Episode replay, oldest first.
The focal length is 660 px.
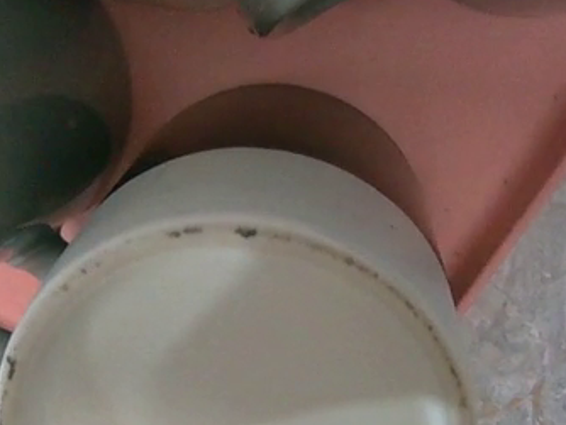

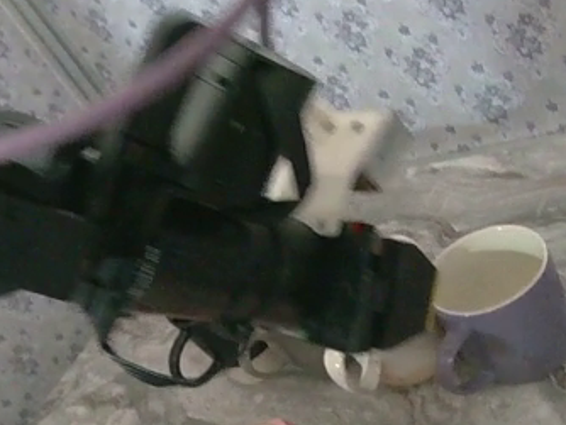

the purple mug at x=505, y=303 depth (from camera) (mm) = 421
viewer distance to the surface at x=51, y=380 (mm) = 899
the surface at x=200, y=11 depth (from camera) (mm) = 832
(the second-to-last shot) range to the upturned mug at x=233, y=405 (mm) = 91
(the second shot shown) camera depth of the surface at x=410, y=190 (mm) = 756
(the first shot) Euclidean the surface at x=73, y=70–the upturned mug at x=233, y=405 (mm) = 87
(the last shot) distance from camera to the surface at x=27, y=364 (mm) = 875
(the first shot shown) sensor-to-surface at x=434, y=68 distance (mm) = 174
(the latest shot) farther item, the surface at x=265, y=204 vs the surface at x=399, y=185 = surface at x=399, y=185
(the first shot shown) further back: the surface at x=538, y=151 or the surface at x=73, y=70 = surface at x=538, y=151
